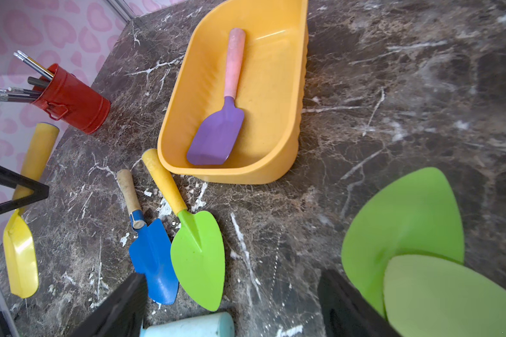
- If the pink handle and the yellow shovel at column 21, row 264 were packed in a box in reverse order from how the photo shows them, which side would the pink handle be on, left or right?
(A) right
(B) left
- B
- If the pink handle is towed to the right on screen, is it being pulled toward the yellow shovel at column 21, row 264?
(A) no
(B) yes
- A
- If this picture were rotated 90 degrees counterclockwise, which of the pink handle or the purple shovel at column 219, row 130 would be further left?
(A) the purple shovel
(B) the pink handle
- B
